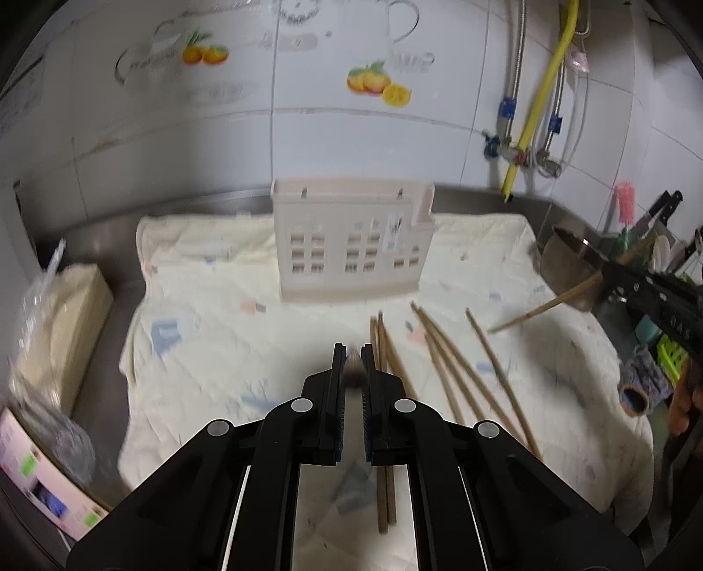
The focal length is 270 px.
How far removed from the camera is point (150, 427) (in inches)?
6.99

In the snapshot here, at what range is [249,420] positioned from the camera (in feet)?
0.695

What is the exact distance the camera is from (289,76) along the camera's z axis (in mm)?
267

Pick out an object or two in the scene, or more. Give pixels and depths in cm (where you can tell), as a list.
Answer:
- pale cloth (220, 325): 29.1 cm
- yellow hose (536, 110): 34.2 cm
- beige utensil holder (352, 242): 29.3 cm
- pink box (40, 479)
- chopstick (354, 369)
- pink brush (624, 207)

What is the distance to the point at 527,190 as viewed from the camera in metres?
0.507

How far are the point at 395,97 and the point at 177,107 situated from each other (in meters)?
0.305

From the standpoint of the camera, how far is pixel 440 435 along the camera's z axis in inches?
2.40

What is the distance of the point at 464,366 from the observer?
0.910 ft

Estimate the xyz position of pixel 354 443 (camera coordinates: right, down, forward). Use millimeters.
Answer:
(0, 140, 209)

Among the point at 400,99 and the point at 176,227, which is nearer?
the point at 176,227

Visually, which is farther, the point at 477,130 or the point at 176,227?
the point at 477,130

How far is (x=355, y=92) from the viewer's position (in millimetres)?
306

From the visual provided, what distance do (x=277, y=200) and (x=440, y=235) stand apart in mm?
306

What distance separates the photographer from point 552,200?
527mm

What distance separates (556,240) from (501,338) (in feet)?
0.790

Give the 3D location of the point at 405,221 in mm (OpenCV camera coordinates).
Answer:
(57, -69, 292)

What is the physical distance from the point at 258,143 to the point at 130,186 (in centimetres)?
20.7

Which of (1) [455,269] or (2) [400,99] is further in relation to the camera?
(1) [455,269]
